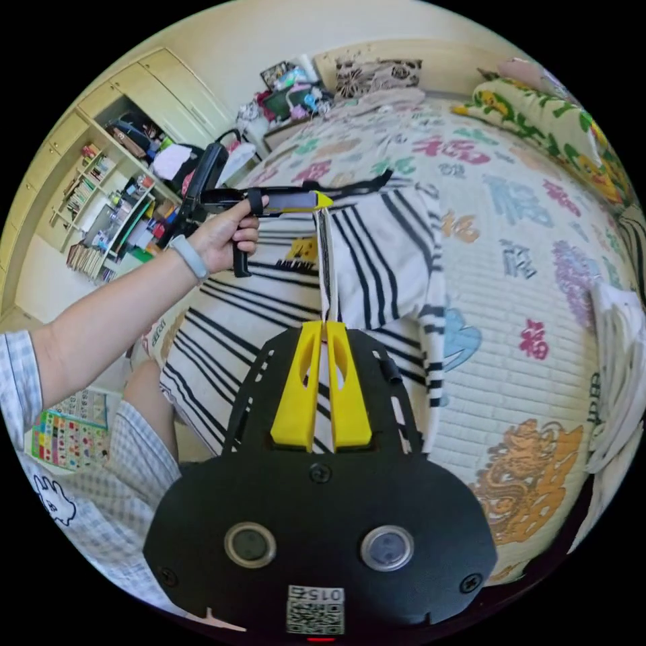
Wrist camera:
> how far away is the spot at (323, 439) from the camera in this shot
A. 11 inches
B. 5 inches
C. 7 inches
C
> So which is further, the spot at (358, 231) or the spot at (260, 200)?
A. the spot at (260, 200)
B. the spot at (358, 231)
B
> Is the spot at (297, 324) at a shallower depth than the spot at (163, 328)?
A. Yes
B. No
A
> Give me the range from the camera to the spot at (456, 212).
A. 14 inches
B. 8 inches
B
